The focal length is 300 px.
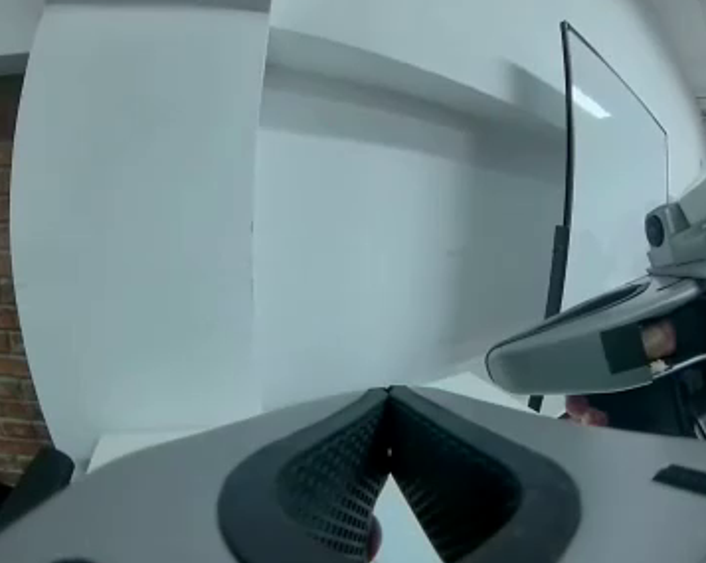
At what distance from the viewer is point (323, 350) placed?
0.765 meters

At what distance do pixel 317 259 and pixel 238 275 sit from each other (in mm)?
261

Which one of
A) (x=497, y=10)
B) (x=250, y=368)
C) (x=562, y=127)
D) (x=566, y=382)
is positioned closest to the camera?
(x=566, y=382)

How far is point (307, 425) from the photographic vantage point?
0.080 m

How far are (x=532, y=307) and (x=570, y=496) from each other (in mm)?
1255

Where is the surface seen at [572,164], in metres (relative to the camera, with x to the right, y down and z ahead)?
(0.547, -0.284, 0.597)

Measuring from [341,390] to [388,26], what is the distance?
2.936 ft

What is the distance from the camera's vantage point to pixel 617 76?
0.660m

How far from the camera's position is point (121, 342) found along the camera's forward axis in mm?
418

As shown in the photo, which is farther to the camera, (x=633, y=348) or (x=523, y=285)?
(x=523, y=285)

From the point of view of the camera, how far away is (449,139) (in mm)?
780

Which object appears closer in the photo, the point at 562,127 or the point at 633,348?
the point at 633,348

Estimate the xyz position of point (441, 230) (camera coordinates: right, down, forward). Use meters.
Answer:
(0.258, -0.148, 0.832)

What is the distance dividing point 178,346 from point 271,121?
0.490 meters

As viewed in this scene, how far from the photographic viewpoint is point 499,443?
64mm

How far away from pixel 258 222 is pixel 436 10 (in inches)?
25.61

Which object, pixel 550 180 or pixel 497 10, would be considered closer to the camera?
pixel 497 10

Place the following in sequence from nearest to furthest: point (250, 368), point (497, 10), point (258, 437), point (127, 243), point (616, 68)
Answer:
point (258, 437)
point (127, 243)
point (250, 368)
point (497, 10)
point (616, 68)

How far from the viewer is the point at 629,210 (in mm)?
803

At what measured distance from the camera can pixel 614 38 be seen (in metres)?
0.884

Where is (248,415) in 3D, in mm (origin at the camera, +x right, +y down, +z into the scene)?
(-193, 248, 522)

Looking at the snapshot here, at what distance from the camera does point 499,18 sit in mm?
588

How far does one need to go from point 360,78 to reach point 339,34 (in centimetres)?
16.5
